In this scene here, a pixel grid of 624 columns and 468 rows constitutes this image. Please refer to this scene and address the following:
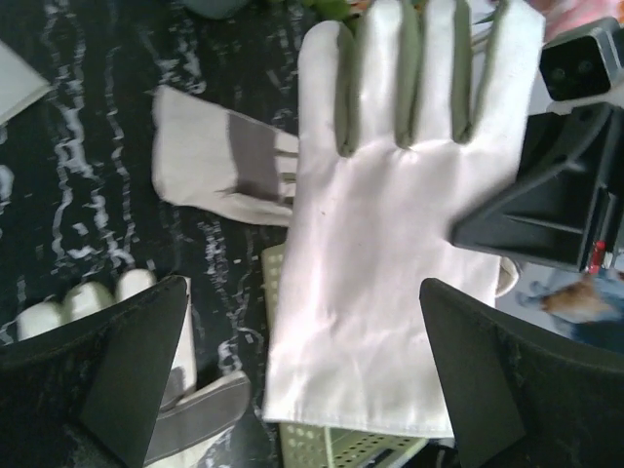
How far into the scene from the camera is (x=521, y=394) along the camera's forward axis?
0.264 ft

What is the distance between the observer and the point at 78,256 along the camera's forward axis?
323 millimetres

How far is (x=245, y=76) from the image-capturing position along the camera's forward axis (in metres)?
0.499

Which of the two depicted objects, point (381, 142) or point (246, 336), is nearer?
point (381, 142)

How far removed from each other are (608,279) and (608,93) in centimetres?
59.2

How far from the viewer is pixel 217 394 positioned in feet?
1.210

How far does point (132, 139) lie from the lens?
37.4cm

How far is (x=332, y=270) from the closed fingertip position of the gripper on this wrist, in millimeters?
73

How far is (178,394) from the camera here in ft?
1.184

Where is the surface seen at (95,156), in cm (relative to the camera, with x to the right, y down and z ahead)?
(-19.1, -7.4, 34.6)

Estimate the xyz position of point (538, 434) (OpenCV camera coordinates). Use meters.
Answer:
(0.046, 0.039, 0.074)

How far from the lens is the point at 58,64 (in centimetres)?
33.5

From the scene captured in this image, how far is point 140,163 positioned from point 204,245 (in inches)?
4.12

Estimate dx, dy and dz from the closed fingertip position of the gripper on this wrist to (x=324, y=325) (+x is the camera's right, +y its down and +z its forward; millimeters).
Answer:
(12, 32, 70)

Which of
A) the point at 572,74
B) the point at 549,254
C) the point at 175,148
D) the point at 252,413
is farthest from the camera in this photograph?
the point at 252,413

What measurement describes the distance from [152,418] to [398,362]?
0.141m

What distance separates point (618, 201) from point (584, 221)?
0.025 metres

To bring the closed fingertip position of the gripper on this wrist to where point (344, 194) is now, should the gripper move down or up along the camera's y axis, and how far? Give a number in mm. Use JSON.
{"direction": "up", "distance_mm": 43}

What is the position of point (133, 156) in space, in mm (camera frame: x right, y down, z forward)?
(-168, -79, 372)

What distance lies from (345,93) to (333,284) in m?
0.111

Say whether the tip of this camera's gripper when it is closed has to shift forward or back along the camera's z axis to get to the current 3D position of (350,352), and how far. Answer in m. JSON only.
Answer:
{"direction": "forward", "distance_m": 0.069}

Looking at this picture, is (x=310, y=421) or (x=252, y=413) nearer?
(x=310, y=421)

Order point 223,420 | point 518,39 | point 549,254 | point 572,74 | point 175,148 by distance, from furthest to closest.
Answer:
point 175,148
point 223,420
point 572,74
point 549,254
point 518,39

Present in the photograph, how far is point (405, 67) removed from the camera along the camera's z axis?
21.3 centimetres

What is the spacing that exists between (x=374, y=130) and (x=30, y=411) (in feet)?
0.647

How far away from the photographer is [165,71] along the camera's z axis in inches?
16.27

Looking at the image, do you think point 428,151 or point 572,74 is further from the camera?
point 572,74
